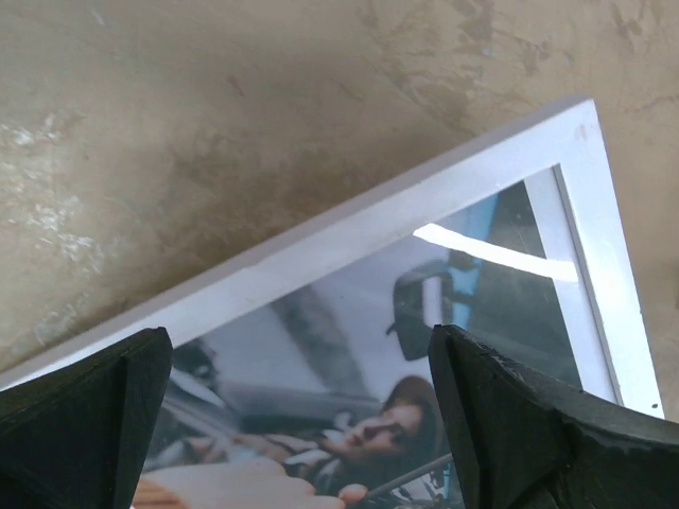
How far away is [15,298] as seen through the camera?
0.761ft

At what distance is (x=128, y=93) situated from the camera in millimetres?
233

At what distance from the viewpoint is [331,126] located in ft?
0.923

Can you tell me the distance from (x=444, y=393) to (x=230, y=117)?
0.624 ft

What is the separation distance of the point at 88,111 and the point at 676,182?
485 mm

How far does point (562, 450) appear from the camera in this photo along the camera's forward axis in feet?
0.244

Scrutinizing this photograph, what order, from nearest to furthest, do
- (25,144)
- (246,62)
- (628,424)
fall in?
(628,424)
(25,144)
(246,62)

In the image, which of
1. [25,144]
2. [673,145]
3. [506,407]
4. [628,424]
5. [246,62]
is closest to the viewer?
[628,424]

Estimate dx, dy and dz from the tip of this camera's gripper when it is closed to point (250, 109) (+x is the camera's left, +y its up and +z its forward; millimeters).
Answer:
(38, 109, 112)

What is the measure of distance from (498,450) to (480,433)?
1.1 centimetres

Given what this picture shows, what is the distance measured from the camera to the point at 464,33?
304 millimetres

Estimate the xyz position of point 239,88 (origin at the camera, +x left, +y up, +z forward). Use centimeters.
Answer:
(5.6, 9.3, 25.4)

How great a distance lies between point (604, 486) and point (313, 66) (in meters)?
0.255

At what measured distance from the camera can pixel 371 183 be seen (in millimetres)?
302

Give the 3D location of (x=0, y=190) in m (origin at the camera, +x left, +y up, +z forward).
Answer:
(0.168, 0.032, 0.219)

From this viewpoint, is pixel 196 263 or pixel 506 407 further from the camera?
pixel 196 263

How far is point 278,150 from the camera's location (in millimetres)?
271

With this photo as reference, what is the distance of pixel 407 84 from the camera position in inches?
11.66

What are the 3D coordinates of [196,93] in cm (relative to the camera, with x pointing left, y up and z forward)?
(7.8, 8.7, 24.6)

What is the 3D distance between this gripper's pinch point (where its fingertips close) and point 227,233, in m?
0.140

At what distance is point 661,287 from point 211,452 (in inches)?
17.67

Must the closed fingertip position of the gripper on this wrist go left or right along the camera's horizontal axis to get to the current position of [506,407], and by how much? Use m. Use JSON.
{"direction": "right", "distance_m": 0.048}

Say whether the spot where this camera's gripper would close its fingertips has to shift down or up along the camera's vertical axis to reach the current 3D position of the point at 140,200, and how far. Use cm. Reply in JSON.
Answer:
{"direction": "up", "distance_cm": 5.6}

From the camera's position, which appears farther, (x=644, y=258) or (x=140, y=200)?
(x=644, y=258)

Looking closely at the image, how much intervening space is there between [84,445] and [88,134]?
0.186m

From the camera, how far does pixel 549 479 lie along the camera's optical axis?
3.11 inches

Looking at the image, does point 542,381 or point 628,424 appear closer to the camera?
point 628,424
